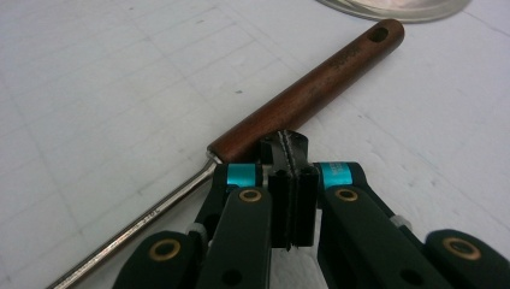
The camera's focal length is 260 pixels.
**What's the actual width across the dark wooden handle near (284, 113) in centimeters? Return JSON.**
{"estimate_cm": 1.7}

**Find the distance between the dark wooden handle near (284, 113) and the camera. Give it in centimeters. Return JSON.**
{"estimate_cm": 10.7}

